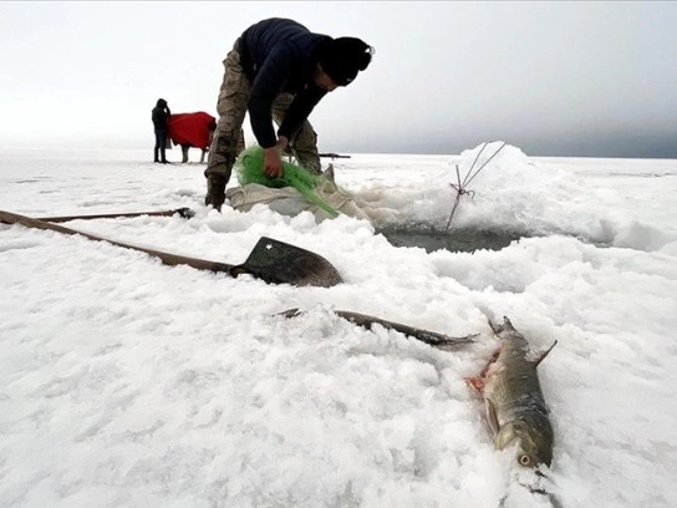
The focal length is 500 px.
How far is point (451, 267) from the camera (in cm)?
165.6
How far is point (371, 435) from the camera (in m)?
0.886
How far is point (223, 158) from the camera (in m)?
2.453
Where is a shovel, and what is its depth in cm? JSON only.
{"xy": [256, 262], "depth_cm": 144.7}
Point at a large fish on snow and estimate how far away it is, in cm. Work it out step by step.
Pixel: (515, 399)
Endpoints: (503, 318), (530, 467)
Apparent size = sqrt((530 - 503)**2 + (467 - 318)**2) = 151 px
Actual size ~ 28.3 cm
Distance = focal length * actual size / apparent size = 500 * 28.3 / 151 = 93.7 cm
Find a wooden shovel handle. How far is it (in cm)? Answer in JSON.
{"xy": [62, 229], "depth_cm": 176.3}
